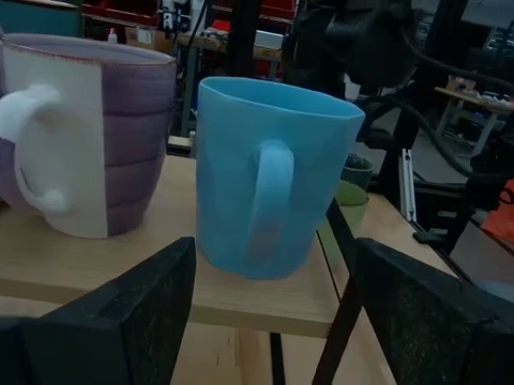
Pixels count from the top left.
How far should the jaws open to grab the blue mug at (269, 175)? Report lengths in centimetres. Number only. 7.6
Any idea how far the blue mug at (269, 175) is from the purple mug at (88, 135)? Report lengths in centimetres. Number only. 9.0
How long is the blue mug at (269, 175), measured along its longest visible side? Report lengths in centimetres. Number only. 12.3
